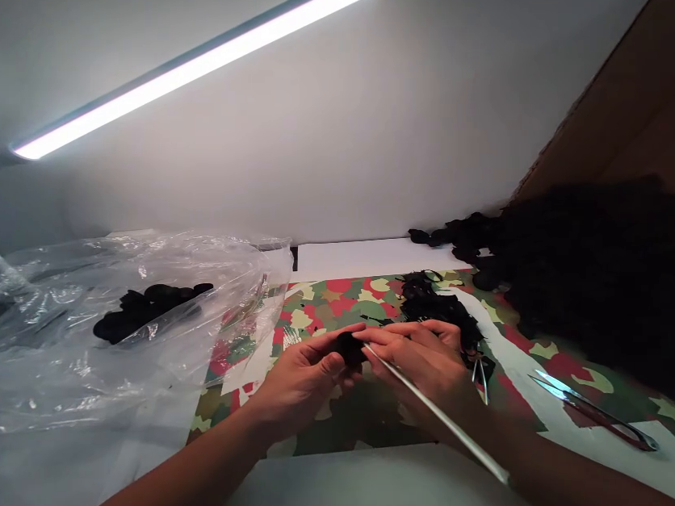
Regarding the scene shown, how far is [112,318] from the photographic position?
15.06 inches

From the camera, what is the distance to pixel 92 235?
473mm

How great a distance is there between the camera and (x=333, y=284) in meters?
0.475

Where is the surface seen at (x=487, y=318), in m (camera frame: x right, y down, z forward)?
(0.229, 0.130, 0.419)

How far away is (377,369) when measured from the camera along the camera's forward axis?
24.9 cm

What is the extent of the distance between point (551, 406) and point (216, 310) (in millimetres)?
447

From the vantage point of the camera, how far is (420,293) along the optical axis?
17.01 inches

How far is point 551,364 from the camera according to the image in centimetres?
36.8

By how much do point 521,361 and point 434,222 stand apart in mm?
348

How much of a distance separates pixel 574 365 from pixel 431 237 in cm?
32.6

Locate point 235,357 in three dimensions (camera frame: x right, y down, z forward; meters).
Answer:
(-0.145, 0.194, 0.366)

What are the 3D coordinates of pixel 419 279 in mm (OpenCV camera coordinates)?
(146, 61, 473)

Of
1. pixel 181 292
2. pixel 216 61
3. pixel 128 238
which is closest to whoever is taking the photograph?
pixel 216 61

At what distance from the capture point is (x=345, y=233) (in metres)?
0.574

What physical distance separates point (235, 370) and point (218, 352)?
0.140 ft

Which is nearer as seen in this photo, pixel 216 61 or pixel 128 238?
pixel 216 61

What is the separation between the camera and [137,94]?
19.1 centimetres

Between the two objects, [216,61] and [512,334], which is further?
[512,334]

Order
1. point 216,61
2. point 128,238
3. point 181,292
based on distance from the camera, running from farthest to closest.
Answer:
point 181,292, point 128,238, point 216,61

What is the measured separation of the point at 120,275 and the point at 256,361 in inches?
11.71

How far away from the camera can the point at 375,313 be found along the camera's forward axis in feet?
1.398

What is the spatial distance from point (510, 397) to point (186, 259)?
1.730 feet
